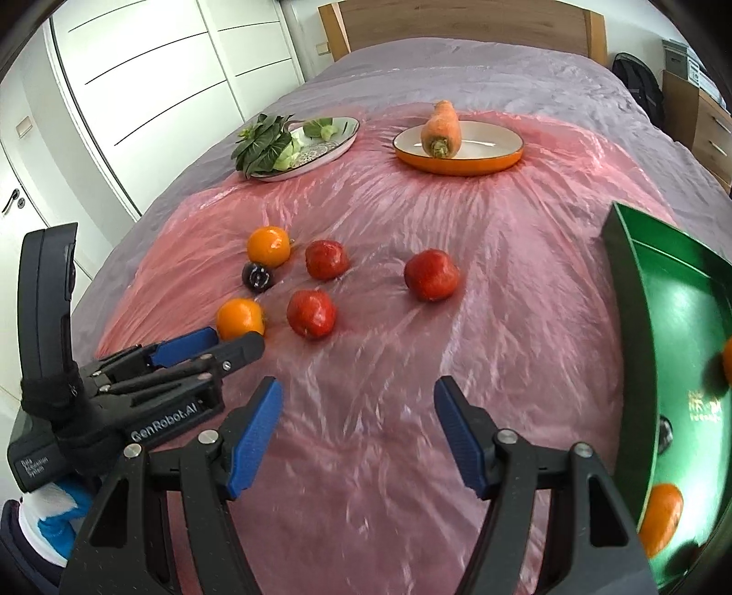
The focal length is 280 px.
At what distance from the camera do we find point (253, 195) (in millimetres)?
321

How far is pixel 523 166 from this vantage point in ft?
0.798

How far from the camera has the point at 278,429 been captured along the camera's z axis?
5.75 inches

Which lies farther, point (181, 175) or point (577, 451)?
point (181, 175)

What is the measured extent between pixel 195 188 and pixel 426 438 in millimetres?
528

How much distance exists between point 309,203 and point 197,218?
15.9 centimetres

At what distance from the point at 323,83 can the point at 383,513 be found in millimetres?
1162

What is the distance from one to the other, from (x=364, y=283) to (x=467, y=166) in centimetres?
17.6

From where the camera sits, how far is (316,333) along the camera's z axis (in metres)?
0.177

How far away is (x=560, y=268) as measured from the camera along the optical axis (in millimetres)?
157

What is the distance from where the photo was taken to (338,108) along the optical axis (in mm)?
483

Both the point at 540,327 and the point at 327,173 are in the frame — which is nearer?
the point at 540,327

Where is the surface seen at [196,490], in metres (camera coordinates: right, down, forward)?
(-0.040, 0.045, 0.050)

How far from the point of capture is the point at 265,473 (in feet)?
0.433

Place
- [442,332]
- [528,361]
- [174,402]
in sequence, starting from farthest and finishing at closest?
[442,332], [528,361], [174,402]

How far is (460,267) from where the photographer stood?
0.180 m

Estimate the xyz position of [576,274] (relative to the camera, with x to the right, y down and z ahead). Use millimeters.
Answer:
(151, -22, 151)
